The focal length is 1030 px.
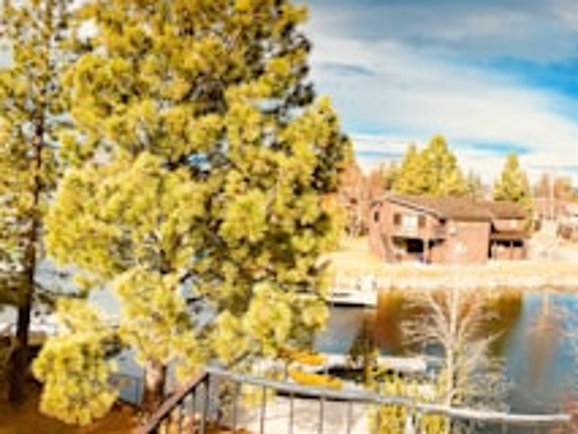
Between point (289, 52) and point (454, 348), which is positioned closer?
point (289, 52)

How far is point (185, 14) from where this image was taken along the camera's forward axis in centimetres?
1435

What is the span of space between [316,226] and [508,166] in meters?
55.2

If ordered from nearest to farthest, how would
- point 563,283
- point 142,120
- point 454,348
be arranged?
point 142,120
point 454,348
point 563,283

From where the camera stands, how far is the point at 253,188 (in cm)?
1400

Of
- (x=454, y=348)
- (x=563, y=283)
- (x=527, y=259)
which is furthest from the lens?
(x=527, y=259)

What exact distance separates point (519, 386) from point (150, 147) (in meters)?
11.9

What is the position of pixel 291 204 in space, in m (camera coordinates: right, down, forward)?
(0.09, -0.17, 14.02)

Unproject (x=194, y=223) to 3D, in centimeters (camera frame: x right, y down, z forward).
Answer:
(-121, 9, 1396)

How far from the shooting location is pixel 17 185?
59.0ft

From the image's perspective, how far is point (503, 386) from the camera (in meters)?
21.8

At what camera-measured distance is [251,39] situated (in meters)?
14.4

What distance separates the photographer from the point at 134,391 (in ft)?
68.7

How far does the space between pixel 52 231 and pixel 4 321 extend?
49.1 feet

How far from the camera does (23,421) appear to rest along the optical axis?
1681 centimetres

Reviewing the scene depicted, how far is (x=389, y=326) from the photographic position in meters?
33.3

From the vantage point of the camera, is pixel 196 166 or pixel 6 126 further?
pixel 6 126

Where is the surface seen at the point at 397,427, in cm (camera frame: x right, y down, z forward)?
(164, 307, 1492)

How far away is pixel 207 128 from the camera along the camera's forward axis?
547 inches

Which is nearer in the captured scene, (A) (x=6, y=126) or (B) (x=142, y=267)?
(B) (x=142, y=267)

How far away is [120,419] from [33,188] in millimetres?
4425

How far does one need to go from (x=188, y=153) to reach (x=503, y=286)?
101 ft

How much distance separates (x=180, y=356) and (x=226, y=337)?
2.60ft
